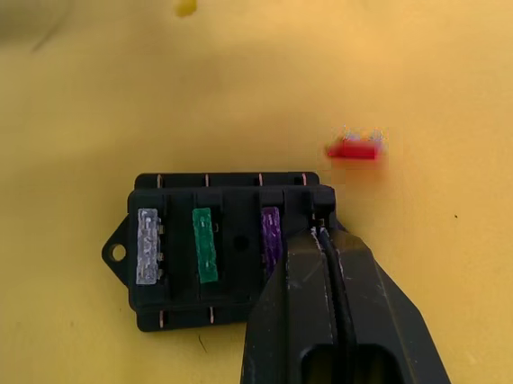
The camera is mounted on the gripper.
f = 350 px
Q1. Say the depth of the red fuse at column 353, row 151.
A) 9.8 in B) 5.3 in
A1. B

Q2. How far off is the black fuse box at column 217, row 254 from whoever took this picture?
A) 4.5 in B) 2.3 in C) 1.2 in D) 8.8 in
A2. A

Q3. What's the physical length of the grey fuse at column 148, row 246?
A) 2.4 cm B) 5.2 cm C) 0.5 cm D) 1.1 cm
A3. A

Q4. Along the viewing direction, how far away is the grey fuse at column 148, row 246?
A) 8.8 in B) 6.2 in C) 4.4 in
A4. C

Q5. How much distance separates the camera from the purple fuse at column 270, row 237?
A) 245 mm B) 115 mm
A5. B

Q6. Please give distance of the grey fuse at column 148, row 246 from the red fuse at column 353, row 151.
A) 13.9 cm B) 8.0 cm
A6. B

